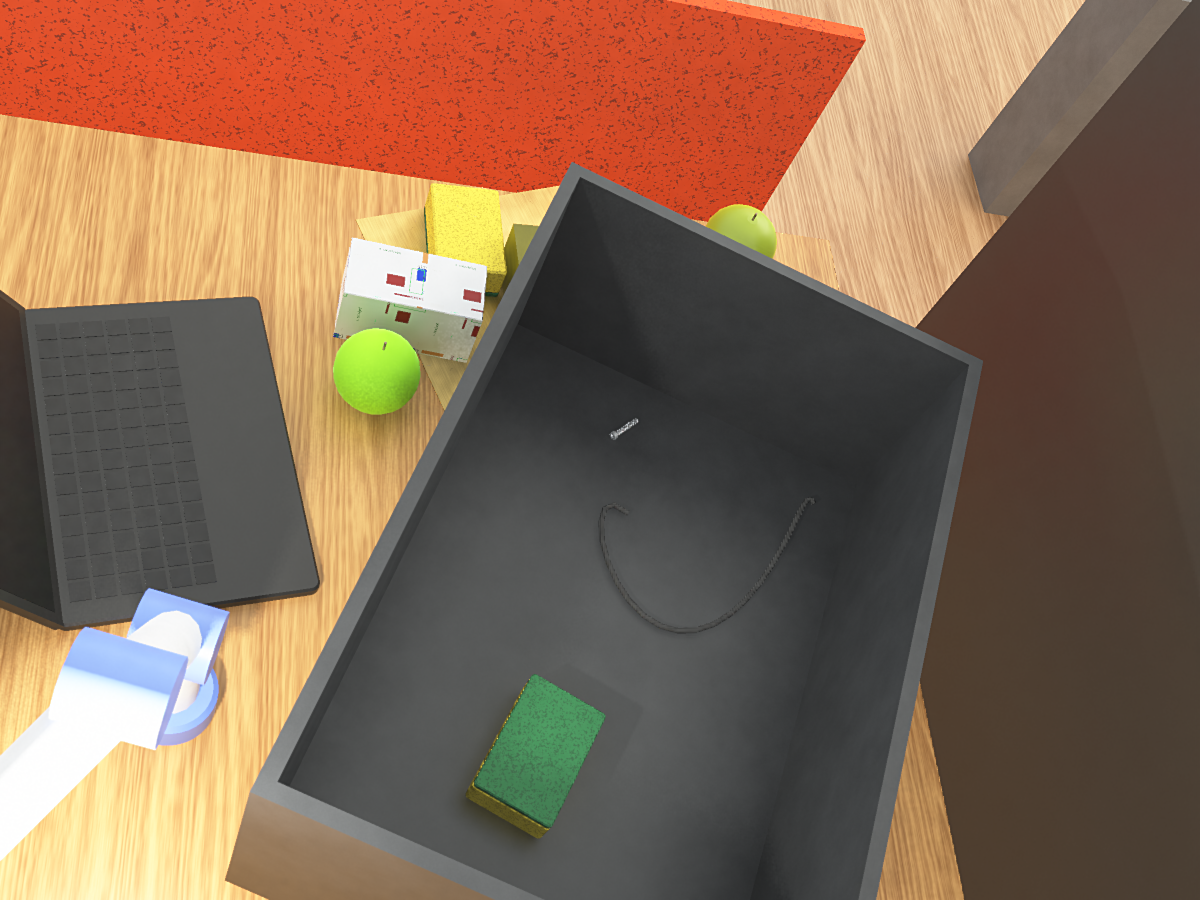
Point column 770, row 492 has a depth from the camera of 1.30 meters.
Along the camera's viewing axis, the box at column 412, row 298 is 1.21 meters out.
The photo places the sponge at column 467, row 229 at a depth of 1.31 meters.
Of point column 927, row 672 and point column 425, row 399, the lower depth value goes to point column 425, row 399.
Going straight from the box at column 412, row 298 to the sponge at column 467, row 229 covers 0.13 meters.
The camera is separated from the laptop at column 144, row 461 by 1.11 meters.
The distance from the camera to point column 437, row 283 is 1.23 meters.
